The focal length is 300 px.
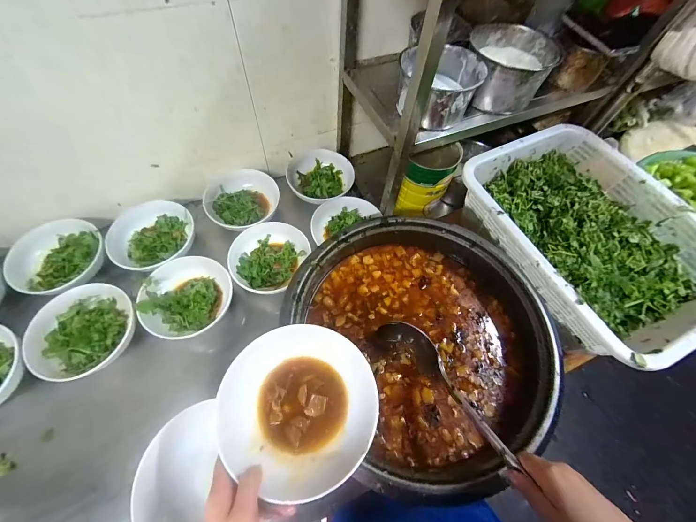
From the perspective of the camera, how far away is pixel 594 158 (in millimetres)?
704

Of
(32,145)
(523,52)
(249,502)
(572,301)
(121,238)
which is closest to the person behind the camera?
(249,502)

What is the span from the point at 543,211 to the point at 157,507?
2.846ft

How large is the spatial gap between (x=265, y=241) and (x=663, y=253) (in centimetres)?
86.3

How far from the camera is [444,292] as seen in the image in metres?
0.581

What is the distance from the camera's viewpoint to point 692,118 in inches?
43.41

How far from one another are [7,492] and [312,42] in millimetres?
975

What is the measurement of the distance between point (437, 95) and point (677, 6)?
1.715 ft

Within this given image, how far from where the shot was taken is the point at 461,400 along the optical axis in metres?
0.421

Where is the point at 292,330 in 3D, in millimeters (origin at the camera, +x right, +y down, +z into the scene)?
(-77, 97, 415)

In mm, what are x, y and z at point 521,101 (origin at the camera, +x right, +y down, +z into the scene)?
(340, -313, 582)

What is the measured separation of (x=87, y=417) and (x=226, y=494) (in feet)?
1.459

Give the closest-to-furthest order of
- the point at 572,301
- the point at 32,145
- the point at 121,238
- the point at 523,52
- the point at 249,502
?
the point at 249,502 < the point at 572,301 < the point at 32,145 < the point at 523,52 < the point at 121,238

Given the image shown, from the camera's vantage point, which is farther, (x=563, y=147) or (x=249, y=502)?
(x=563, y=147)

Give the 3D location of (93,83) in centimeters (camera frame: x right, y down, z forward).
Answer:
(-43.5, -30.2, 50.5)

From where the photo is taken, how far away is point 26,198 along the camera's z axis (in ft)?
2.109

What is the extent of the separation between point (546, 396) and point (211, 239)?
31.27 inches

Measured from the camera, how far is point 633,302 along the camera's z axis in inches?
23.50

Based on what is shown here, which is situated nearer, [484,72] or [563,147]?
[484,72]

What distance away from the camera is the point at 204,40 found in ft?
1.727

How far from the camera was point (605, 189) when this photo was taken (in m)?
0.711

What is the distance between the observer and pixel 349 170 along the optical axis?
816mm
